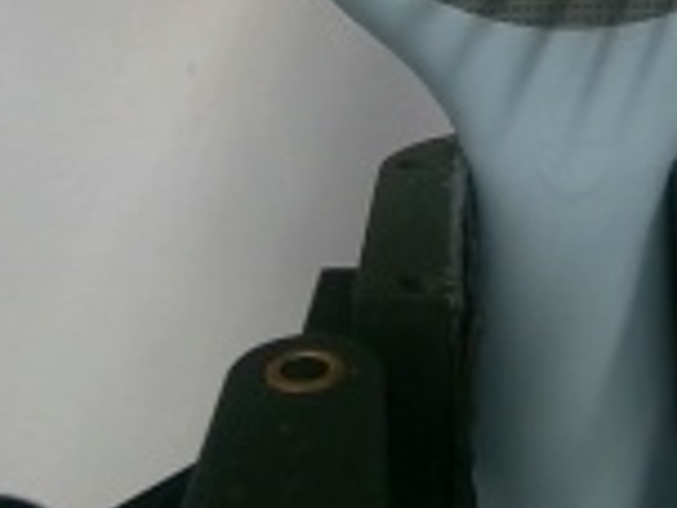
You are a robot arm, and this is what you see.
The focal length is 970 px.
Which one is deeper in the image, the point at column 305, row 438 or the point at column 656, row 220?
The point at column 656, row 220.
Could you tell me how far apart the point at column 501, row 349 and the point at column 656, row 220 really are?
1.9 cm.
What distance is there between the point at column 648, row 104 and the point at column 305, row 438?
4.6 cm.
